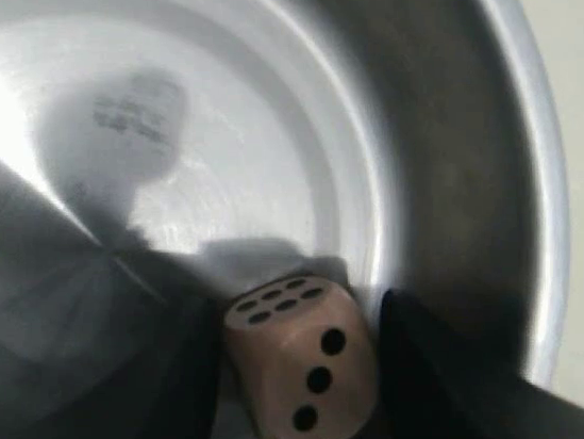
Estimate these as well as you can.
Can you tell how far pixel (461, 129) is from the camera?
approximately 116 millimeters
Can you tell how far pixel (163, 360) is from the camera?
approximately 86 millimeters
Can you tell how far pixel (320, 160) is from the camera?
approximately 133 millimeters
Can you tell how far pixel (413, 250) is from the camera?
approximately 132 millimeters
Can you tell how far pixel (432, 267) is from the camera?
approximately 127 millimeters
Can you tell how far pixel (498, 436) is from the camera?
approximately 62 millimeters
